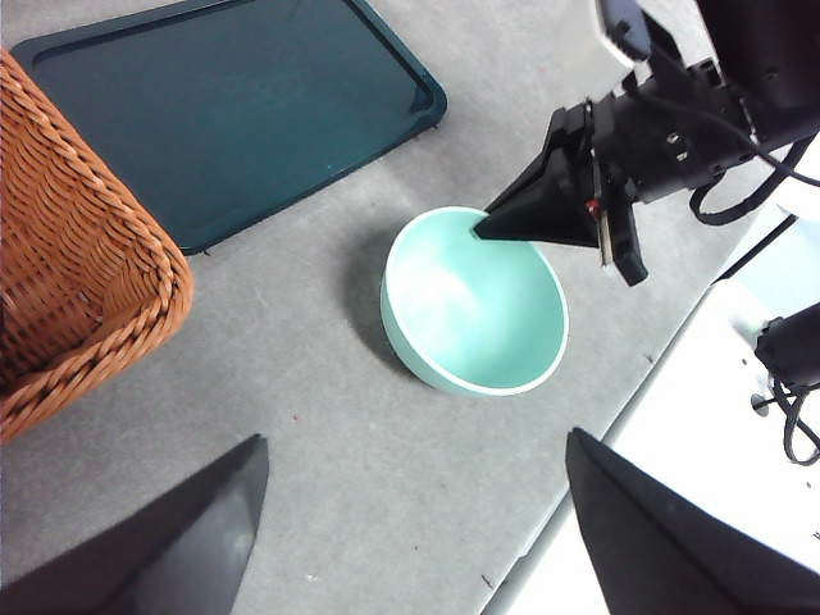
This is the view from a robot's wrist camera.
With sorted(objs, key=lambda o: o.x), would the woven basket at <95, 281> appear before or after a detection at the image's centre column? Before.
If you pull the woven basket at <95, 281> toward the centre of the photo, on which side of it are you, right or left? Right.
